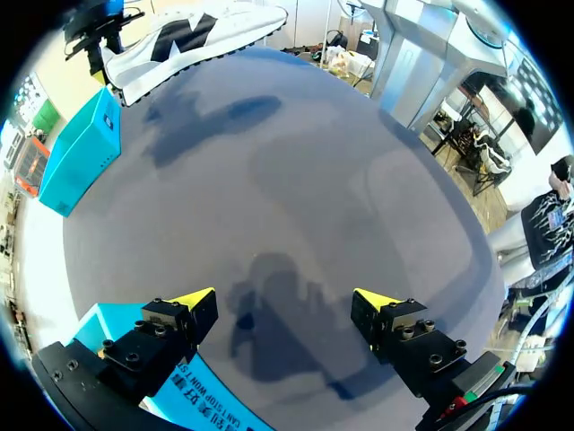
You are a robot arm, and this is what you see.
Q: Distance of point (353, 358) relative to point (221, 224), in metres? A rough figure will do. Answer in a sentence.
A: The distance separating point (221, 224) and point (353, 358) is roughly 0.29 m.
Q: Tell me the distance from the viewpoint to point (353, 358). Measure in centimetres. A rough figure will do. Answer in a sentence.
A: Point (353, 358) is at a depth of 22 cm.
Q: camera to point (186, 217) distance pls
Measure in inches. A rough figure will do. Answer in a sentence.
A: The camera is separated from point (186, 217) by 11 in.
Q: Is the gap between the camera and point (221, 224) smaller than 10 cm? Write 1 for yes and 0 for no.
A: 0
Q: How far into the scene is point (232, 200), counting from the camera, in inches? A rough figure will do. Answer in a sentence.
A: The distance from the camera to point (232, 200) is 12 in.
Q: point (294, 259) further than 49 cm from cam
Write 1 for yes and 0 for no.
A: 0
